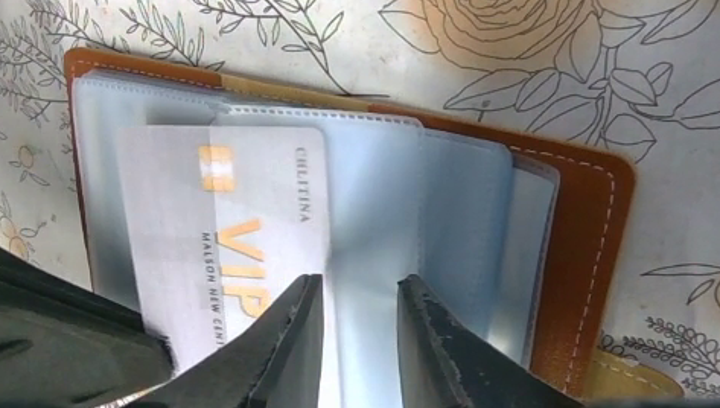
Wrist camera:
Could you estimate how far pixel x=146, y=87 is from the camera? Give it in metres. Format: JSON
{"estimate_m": 0.168}
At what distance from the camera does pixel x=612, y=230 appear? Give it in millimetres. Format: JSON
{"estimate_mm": 128}
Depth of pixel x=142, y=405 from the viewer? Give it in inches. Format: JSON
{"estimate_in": 3.0}
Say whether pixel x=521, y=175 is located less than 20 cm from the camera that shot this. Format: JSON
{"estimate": true}
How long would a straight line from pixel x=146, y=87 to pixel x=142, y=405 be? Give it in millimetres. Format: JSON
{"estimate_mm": 110}
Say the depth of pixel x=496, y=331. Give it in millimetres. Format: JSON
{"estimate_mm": 147}
